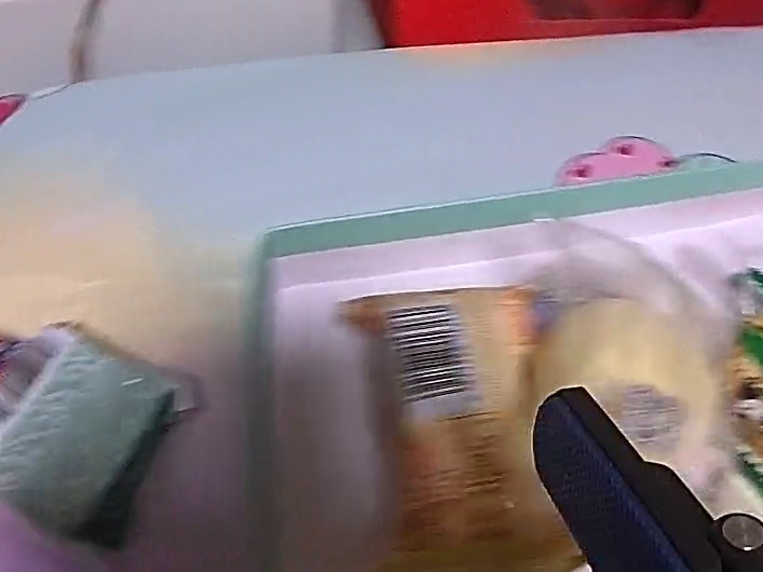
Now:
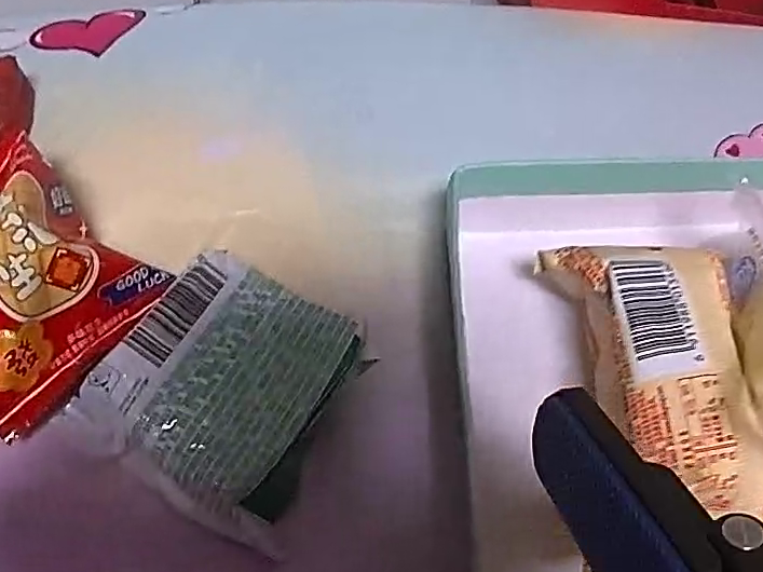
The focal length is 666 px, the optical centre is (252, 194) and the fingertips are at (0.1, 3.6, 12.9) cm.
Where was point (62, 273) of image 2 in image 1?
out of view
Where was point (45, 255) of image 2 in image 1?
out of view
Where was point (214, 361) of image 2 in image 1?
[46, 419]
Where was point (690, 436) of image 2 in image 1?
[453, 473]
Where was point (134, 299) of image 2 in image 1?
out of view
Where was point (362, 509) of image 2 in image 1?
[187, 537]
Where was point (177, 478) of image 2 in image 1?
[28, 515]
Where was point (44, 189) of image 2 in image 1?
out of view
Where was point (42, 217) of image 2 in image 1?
out of view
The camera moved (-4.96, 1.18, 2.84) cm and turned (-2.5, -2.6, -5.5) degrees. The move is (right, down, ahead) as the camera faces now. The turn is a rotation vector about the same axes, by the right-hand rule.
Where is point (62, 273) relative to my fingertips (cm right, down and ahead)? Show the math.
Match in image 1: out of view, so can't triangulate
Estimated depth ≈ 17.7 cm
Right of the camera ≈ -5.2 cm
Down from the camera ≈ 2.2 cm
Offset = (right, down, depth) − fingertips = (-5.2, 2.2, 17.7) − (0.1, 3.6, 12.9) = (-5.3, -1.4, 4.8) cm
Is that point where the fingertips would close? no
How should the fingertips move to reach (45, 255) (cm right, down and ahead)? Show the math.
Match in image 1: out of view, so can't triangulate
Estimated depth ≈ 17.4 cm
Right of the camera ≈ -5.6 cm
Down from the camera ≈ 1.6 cm
Offset = (right, down, depth) − fingertips = (-5.6, 1.6, 17.4) − (0.1, 3.6, 12.9) = (-5.7, -2.0, 4.5) cm
Is that point where the fingertips would close? no
